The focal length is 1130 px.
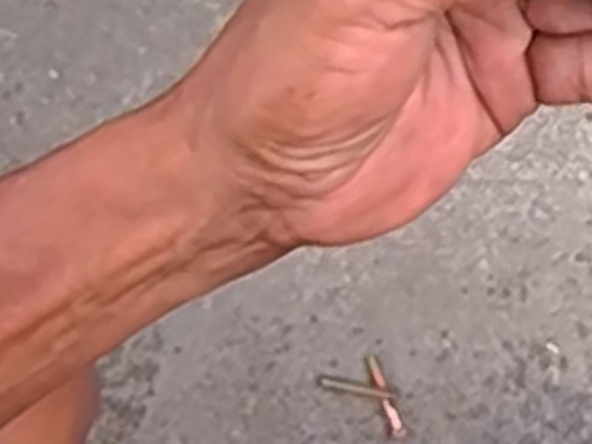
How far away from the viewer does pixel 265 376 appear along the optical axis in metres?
0.723

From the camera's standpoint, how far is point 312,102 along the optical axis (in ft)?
0.828

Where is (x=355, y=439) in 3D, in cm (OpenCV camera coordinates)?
(3.7, 13.3, 70.4)

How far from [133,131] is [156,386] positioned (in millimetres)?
461

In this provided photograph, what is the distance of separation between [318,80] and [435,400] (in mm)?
483

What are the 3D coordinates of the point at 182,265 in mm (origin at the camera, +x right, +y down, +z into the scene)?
(-29, 11, 302)

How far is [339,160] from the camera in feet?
0.893

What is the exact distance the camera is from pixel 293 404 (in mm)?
716

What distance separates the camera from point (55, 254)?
29.9 centimetres

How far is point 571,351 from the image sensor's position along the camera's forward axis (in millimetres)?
699

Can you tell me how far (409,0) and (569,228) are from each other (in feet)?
1.648

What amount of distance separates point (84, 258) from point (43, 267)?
0.037ft

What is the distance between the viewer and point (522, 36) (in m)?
0.281

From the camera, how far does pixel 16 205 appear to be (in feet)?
0.984

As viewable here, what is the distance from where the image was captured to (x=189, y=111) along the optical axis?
10.89 inches

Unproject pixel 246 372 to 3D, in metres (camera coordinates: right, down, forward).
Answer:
(-0.030, 0.094, 0.725)
